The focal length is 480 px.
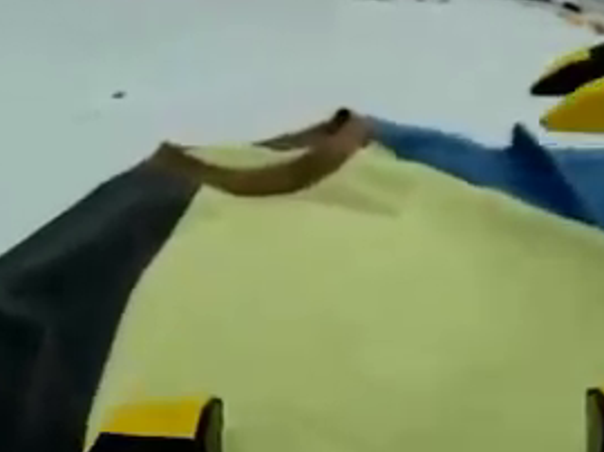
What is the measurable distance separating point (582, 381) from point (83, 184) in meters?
0.25

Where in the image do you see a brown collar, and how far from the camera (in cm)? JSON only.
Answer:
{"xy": [274, 175], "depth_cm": 25.1}

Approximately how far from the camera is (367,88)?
0.40m

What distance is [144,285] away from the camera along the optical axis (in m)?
0.18

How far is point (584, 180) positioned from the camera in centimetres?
29.9

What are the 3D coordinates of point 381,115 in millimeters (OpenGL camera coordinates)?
(60, 84, -353)

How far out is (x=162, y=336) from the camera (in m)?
0.16

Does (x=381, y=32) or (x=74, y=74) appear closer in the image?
(x=74, y=74)

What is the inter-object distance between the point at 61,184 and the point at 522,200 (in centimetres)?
26.4

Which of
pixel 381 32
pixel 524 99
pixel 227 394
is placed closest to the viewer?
pixel 227 394

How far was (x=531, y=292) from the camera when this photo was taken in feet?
0.65

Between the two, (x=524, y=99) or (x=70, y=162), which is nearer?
(x=70, y=162)

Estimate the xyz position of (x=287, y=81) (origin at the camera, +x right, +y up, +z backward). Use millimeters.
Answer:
(-15, 121, -391)

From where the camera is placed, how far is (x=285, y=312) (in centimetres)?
18.1

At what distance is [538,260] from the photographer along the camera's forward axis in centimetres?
21.8

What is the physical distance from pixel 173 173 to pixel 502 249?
173mm

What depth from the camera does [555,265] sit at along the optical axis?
0.21 meters

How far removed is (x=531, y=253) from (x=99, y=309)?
202mm
